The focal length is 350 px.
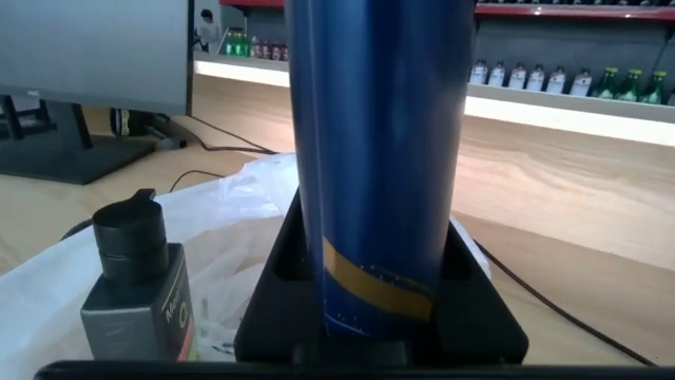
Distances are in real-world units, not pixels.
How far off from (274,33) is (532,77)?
1.47 meters

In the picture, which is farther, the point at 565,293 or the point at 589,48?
the point at 589,48

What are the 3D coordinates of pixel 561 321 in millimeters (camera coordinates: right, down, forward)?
(217, 123, 324)

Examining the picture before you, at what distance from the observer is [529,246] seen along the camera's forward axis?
0.42m

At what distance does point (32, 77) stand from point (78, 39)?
9.5cm

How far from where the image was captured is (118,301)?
16.8 centimetres

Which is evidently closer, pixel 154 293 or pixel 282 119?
pixel 154 293

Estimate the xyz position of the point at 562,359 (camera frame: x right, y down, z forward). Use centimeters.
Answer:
(19.5, 14.2, 28.9)

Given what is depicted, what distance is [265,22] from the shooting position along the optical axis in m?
2.07

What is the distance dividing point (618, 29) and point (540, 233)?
1.68m

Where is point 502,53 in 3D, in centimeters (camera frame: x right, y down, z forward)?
(88.7, -73.6, 178.1)

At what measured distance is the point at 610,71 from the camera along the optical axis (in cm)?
149.1

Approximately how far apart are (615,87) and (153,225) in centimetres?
193.8

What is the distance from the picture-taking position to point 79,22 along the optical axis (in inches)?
16.52

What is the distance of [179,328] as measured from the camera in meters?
0.20

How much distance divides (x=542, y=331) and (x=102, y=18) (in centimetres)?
59.4

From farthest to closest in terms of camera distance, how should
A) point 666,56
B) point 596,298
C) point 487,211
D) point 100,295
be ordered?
1. point 666,56
2. point 487,211
3. point 596,298
4. point 100,295

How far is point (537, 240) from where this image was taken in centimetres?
43.8

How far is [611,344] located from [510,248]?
137 millimetres

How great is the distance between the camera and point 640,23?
1.48m

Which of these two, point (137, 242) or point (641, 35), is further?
point (641, 35)

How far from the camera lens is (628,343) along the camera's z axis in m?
0.30

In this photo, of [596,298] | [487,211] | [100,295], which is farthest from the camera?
[487,211]
